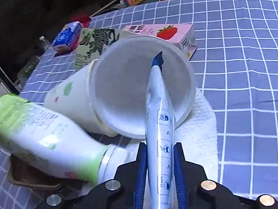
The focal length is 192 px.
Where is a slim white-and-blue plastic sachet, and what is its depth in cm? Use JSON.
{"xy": [157, 134], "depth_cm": 11.9}
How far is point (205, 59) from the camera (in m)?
0.246
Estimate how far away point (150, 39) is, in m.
0.157
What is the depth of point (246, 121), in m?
0.171
